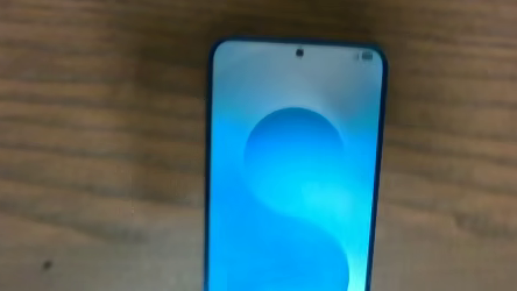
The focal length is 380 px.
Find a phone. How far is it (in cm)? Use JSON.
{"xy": [296, 93], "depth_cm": 15.5}
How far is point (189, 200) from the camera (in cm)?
16.9
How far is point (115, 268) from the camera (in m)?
0.17
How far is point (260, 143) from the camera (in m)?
0.16
